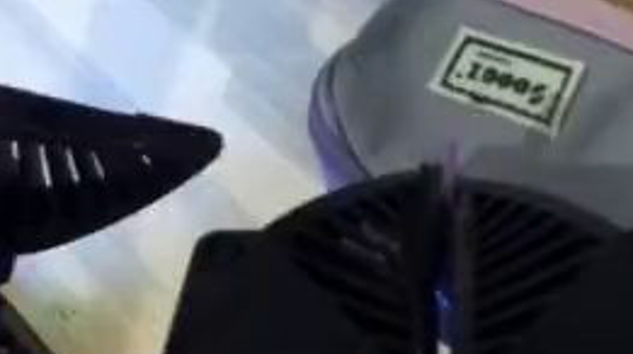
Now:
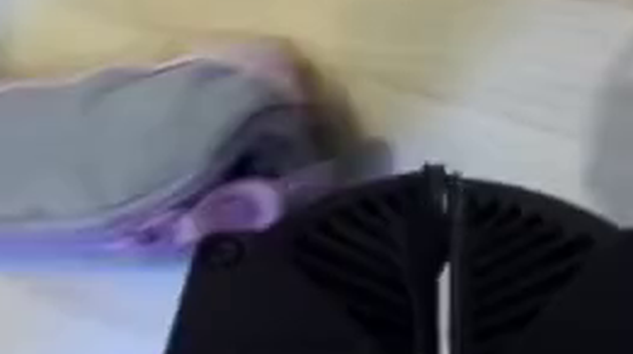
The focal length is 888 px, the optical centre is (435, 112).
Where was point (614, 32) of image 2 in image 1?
out of view
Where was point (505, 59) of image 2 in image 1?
out of view
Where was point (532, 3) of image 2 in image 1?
out of view
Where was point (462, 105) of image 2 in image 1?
out of view
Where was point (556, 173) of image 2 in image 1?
out of view
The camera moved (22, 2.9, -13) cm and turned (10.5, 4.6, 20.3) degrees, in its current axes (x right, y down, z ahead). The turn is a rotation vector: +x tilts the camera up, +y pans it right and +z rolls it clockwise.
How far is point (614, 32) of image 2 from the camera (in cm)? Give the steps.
Match in image 1: out of view, so can't triangulate
Depth by eye ~ 29.8 cm
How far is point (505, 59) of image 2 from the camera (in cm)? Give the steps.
Match in image 1: out of view, so can't triangulate
Depth by eye ~ 31.4 cm
